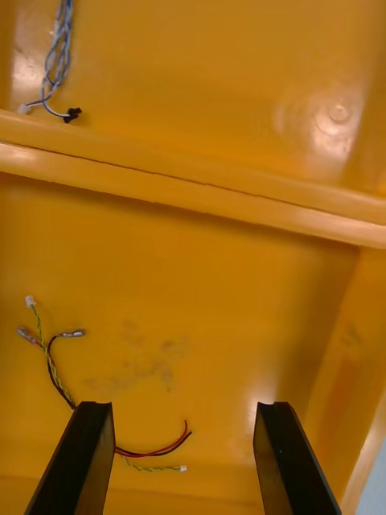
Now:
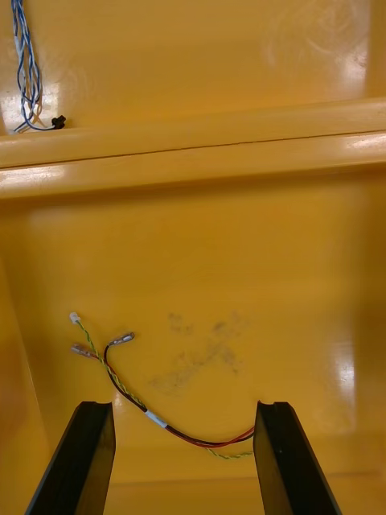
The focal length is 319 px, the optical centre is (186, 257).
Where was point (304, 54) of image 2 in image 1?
[306, 129]
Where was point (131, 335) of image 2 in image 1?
[82, 332]
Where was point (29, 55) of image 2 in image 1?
[64, 42]
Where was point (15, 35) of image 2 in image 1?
[57, 19]
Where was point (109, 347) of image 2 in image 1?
[57, 338]
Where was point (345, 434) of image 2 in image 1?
[251, 467]
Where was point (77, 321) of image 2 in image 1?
[32, 305]
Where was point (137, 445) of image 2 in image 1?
[54, 441]
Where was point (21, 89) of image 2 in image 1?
[46, 70]
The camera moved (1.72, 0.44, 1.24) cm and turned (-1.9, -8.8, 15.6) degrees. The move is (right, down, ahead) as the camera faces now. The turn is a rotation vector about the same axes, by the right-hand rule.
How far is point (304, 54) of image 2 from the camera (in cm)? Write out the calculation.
Match in image 1: (306, 129)
Lens distortion: small
Corrected for the turn = (306, 129) rotated by (1.9, 8.8, -15.6) degrees = (323, 71)
Disparity in x = 323 - 304 = 19 px
Pixels from centre = 323 - 186 = 137 px
Depth = (focal length * move right - pixels from centre * move ahead) / disparity = (319 * 1.72 - 137 * 1.24) / 19 = (548.68 - 169.88) / 19 = 378.8 / 19 = 19.9 cm
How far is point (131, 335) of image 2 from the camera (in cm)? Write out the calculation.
Match in image 1: (82, 332)
Lens distortion: small
Corrected for the turn = (82, 332) rotated by (1.9, 8.8, -15.6) degrees = (155, 336)
Disparity in x = 155 - 131 = 24 px
Pixels from centre = 155 - 186 = -31 px
Depth = (focal length * move right - pixels from centre * move ahead) / disparity = (319 * 1.72 - (-31) * 1.24) / 24 = (548.68 - (-38.44)) / 24 = 587.12 / 24 = 24.5 cm
